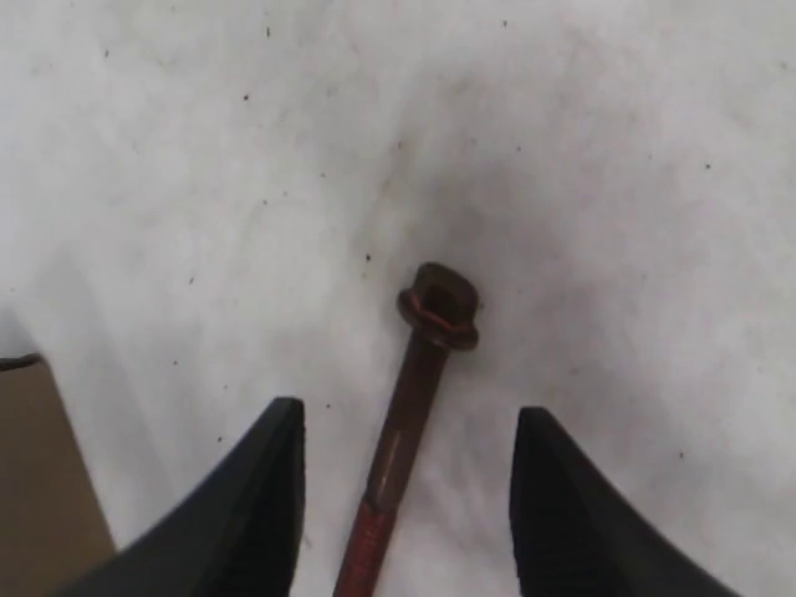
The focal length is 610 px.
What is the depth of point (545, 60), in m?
0.15
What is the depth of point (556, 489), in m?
0.09
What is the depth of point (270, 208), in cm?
16.9
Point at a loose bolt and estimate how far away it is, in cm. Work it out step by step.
Location: (401, 435)
Edge pixels: (386, 553), (448, 268)
Apparent size = sqrt((448 - 386)^2 + (553 - 268)^2) = 292 px
Real size ≈ 7.6 cm
Distance from the camera = focal length * real size / apparent size = 610 * 7.6 / 292 = 15.9 cm
